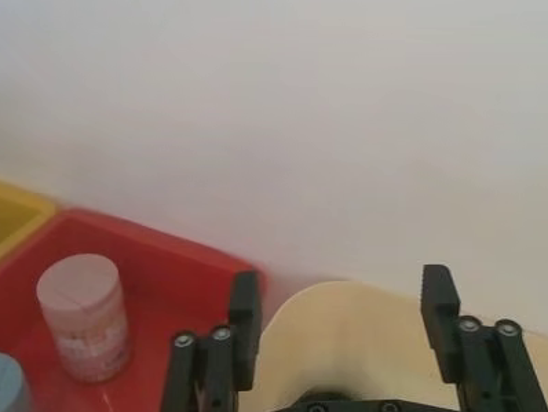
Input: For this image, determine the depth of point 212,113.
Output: 0.349 m
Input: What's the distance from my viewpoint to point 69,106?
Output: 0.399 m
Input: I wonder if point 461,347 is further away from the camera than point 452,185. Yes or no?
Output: no
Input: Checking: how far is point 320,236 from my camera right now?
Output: 0.372 m
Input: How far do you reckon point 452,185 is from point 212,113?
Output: 0.156 m
